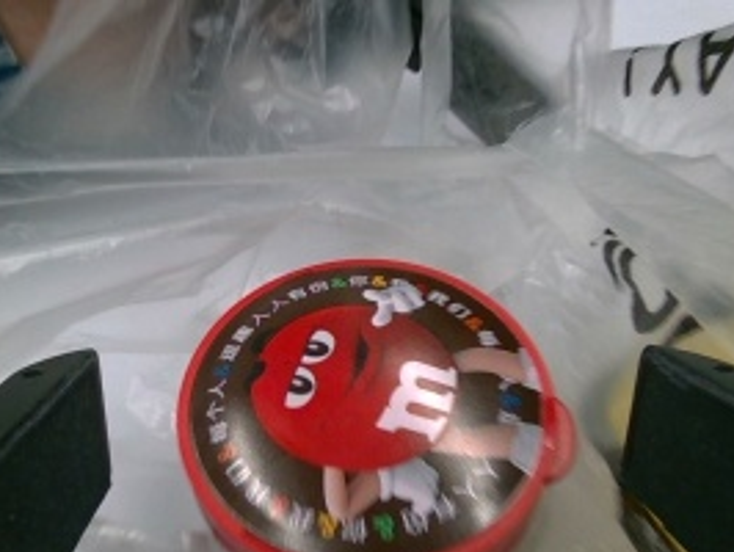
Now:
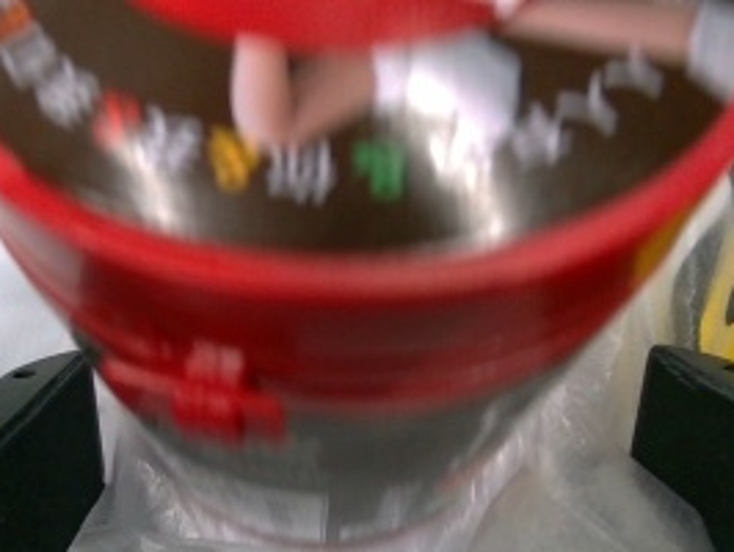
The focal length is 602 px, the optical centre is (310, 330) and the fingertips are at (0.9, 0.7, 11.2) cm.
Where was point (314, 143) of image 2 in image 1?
[358, 516]
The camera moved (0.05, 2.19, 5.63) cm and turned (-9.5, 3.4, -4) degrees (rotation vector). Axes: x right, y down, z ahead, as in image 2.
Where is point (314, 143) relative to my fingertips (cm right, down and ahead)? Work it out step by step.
In image 1: (358, 516)
Lens distortion: small
With the camera's turn undone = (358, 516) rotated by (9.5, -3.4, 4) degrees = (312, 412)
Parallax in y = 412 - 143 = 269 px
Pixels from centre = 412 - 330 = 82 px
Depth = (focal length * move down - pixels from centre * move ahead) / parallax = (602 * 2.19 - 82 * 5.63) / 269 = (1318.38 - 461.66) / 269 = 856.72 / 269 = 3.2 cm
Right of the camera = (x - centre x) * depth / focal length = (314 - 310) * 3.2 / 602 = 0.0 cm
Down from the camera = (y - centre y) * depth / focal length = (143 - 330) * 3.2 / 602 = -1.0 cm
Offset = (right, down, depth) - fingertips = (0.0, -1.0, 3.2) - (0.9, 0.7, 11.2) = (-0.9, -1.7, -8.0) cm
Between the fingers? no
